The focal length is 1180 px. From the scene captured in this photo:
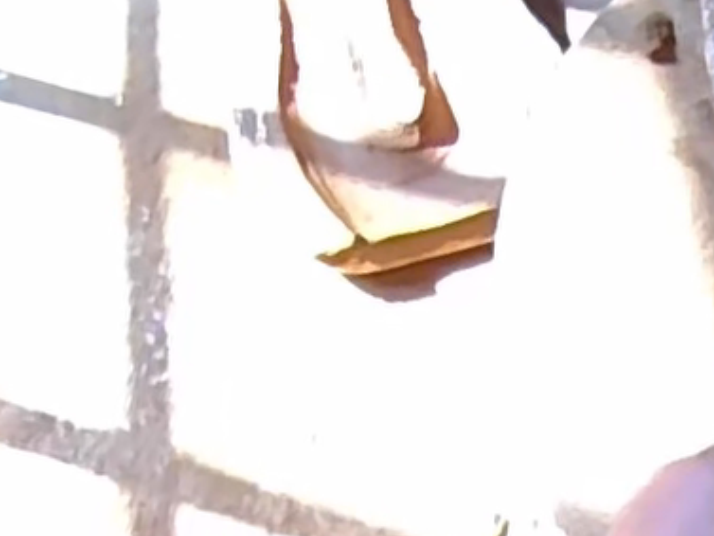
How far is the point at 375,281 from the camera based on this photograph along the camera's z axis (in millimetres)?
806

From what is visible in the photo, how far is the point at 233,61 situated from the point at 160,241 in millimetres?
139

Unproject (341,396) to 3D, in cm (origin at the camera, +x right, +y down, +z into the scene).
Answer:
(-1.0, 8.5, 79.5)

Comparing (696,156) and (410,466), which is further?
(410,466)

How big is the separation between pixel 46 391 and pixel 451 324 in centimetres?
27.9

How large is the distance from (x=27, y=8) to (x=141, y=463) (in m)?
0.376

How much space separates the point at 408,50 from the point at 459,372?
0.226m

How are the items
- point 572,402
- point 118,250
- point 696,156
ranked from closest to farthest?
point 696,156
point 572,402
point 118,250

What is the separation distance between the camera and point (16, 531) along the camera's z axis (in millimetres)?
788

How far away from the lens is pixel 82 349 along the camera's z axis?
2.724ft

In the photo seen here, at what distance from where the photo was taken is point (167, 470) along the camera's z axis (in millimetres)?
796

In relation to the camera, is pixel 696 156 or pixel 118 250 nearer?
pixel 696 156

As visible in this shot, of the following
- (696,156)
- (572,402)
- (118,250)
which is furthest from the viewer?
(118,250)

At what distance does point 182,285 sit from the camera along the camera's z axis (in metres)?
0.831

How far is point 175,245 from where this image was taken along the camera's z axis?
2.765 feet

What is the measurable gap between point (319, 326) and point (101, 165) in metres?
0.212

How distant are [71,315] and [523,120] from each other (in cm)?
34.3

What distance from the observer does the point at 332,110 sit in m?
0.803

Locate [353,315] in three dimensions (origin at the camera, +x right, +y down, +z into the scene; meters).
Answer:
(-0.002, 0.032, 0.806)

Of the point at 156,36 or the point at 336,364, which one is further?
the point at 156,36

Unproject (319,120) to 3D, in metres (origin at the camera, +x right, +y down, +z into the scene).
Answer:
(-0.026, -0.101, 0.805)

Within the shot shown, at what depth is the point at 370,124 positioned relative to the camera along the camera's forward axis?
0.796m

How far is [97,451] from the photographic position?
803 millimetres
